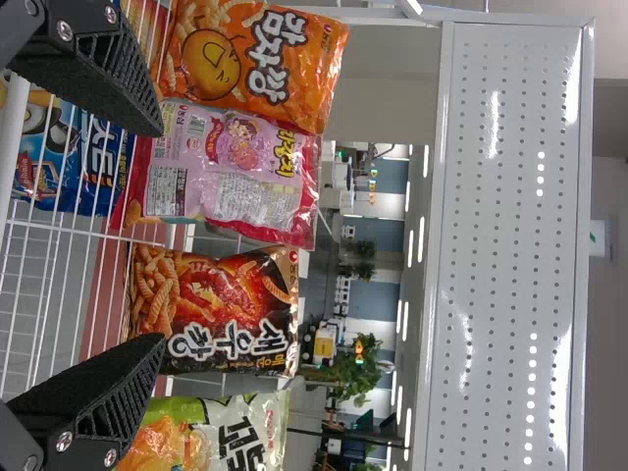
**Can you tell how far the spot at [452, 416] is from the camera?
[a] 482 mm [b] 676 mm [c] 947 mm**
a

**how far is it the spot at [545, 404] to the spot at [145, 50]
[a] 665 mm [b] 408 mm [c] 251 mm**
a

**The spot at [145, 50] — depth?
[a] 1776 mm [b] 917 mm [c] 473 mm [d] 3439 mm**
c

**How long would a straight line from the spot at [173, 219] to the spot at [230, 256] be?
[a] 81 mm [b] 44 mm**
a

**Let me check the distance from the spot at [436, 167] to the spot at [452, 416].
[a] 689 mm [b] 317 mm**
b

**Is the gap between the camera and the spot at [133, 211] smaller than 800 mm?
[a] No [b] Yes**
b

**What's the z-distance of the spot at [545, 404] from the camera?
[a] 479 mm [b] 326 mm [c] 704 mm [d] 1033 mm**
a

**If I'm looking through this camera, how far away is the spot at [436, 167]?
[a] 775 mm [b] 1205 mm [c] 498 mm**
c

